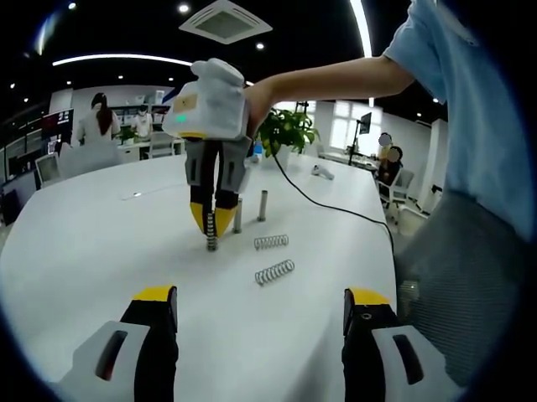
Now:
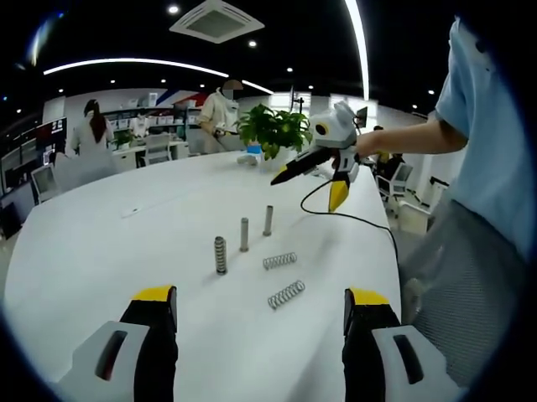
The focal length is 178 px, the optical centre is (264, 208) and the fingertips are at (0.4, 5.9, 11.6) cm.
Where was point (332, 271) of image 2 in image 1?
[326, 259]
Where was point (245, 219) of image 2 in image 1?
[239, 199]
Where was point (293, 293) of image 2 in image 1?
[281, 272]
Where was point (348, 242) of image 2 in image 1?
[344, 235]
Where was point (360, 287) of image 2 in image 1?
[359, 286]
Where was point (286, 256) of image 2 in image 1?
[278, 238]
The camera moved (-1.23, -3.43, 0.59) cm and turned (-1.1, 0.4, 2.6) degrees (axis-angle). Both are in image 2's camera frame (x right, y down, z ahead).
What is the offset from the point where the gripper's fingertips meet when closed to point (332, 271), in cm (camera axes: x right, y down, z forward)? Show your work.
Same point in image 1: (326, 259)
Lens distortion: too large to triangulate
Depth by eye ≈ 24.9 cm
Right of the camera ≈ 10.7 cm
Down from the camera ≈ 9.9 cm
From the fingertips = (right, down, depth) - fingertips = (10.7, 9.9, 24.9) - (0.4, 5.9, 11.6) = (10.3, 4.0, 13.3) cm
Between the fingers? no
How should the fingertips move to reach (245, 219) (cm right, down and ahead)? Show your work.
Same point in image 1: (239, 199)
Lens distortion: small
Without the rotation = (239, 199) rotated by (1.1, -0.4, -2.6) degrees = (237, 197)
Disparity in y = 197 - 219 = -22 px
Pixels from centre = 197 - 208 = -11 px
Depth = (focal length * move down - pixels from centre * move ahead) / disparity = (178 * (-3.43) - (-11) * 0.59) / (-22) = (-610.54 - (-6.49)) / (-22) = -604.05 / (-22) = 27.5 cm
Right of the camera = (x - centre x) * depth / focal length = (245 - 264) * 27.5 / 178 = -2.9 cm
Down from the camera = (y - centre y) * depth / focal length = (219 - 208) * 27.5 / 178 = 1.7 cm
From the fingertips = (right, down, depth) - fingertips = (-2.9, 1.7, 27.5) - (0.4, 5.9, 11.6) = (-3.3, -4.2, 15.9) cm
Between the fingers? no
